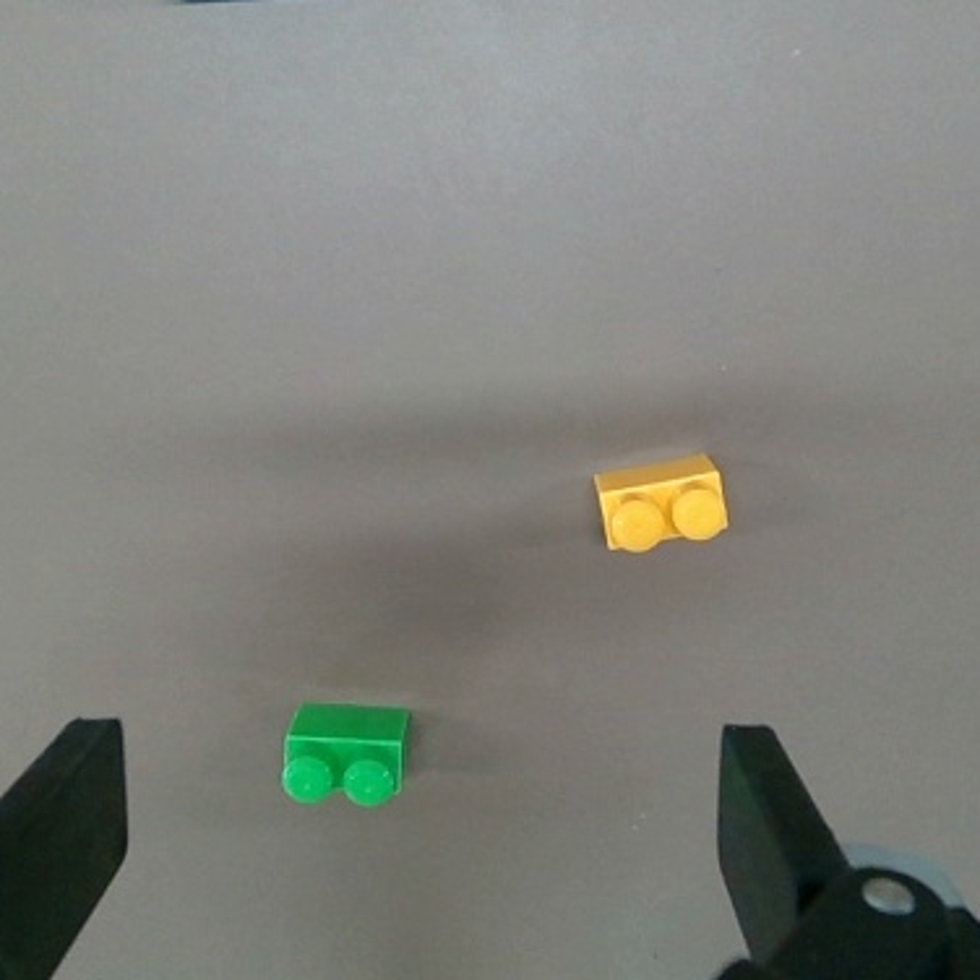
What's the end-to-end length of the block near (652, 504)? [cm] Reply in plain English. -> Tip to tip, the block near (652, 504) measures about 6.1 cm.
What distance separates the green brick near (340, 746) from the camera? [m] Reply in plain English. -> The green brick near (340, 746) is at a depth of 0.540 m.
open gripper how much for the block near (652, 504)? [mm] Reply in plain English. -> The width of the block near (652, 504) is 40 mm.
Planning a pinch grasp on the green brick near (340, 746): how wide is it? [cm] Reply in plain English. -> A grasp on the green brick near (340, 746) requires a jaw opening of about 6.3 cm.
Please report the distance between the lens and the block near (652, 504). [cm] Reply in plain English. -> The range from the camera to the block near (652, 504) is 50.5 cm.
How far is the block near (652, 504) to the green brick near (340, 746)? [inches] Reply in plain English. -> From the block near (652, 504) to the green brick near (340, 746) it is 8.4 in.
